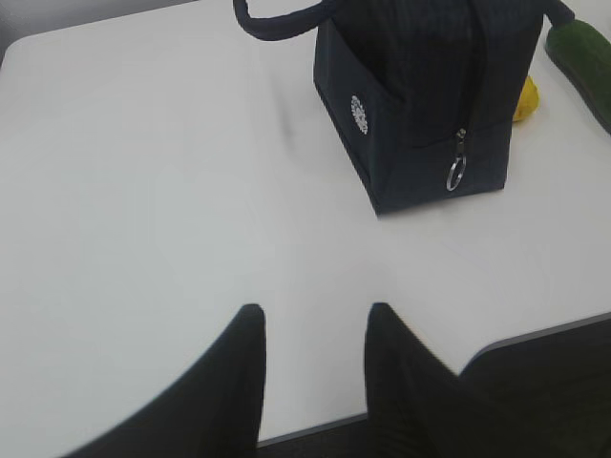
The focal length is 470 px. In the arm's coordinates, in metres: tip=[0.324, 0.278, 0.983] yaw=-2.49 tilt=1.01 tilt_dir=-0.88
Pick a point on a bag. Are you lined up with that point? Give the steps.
Bag: pixel (420, 95)
Spot straight below the gripper: below the image
Error right in the image ≈ 0.067 m
Error up in the image ≈ 0.215 m
Image right, in the arm's axes = (cos(yaw), sin(yaw)) = (cos(-2.49), sin(-2.49)) = (-0.795, -0.606)
Image up, in the arm's axes = (-sin(yaw), cos(yaw)) = (0.606, -0.795)
Move = error right * image right + error up * image up = 0.067 * (-0.795, -0.606) + 0.215 * (0.606, -0.795) = (0.077, -0.212) m
Target = tip + move = (0.324, 0.278) + (0.077, -0.212) = (0.401, 0.066) m
Distance to move = sqrt(0.077^2 + (-0.212)^2) = 0.226 m
Lined up (within 0.02 m)? 0.226 >= 0.02, so no
